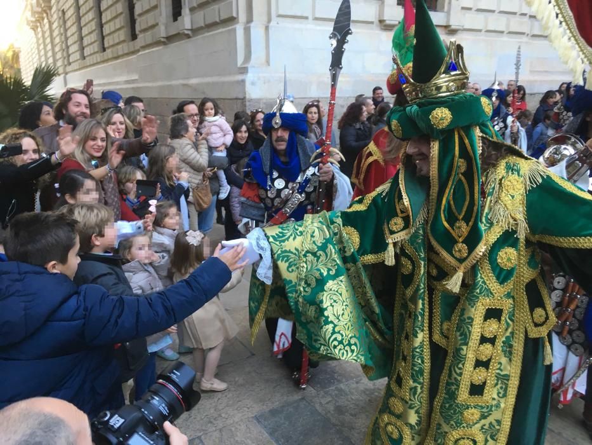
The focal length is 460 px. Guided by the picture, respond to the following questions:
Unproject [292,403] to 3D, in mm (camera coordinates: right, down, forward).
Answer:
(-25, 1205, 3070)

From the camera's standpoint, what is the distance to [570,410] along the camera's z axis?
298cm

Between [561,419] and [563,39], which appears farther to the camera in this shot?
[561,419]

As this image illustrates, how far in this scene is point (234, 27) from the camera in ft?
30.0

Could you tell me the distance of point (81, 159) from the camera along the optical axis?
3.66m

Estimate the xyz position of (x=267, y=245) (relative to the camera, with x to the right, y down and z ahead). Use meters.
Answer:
(-0.13, 0.11, 2.09)

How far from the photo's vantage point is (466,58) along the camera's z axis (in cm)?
1191

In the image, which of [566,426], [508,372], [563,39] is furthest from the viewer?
[566,426]

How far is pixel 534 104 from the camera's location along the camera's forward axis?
13.6 m

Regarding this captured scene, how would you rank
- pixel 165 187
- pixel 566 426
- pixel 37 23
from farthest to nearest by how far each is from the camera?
pixel 37 23 > pixel 165 187 > pixel 566 426

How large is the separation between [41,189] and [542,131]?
329 inches

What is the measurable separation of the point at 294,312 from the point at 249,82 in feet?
24.6

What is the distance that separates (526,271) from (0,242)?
287 cm

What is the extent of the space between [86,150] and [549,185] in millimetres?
3325

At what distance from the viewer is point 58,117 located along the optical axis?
4898 millimetres

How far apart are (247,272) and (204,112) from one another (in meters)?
2.50

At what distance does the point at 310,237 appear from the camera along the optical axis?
2102mm

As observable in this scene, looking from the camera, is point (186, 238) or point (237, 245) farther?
point (186, 238)

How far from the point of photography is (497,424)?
1.93 m

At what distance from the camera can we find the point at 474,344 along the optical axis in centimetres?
186

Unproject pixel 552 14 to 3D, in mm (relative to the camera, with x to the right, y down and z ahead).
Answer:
(1295, -1044, 2318)

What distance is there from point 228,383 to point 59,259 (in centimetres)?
187

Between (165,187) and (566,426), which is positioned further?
(165,187)
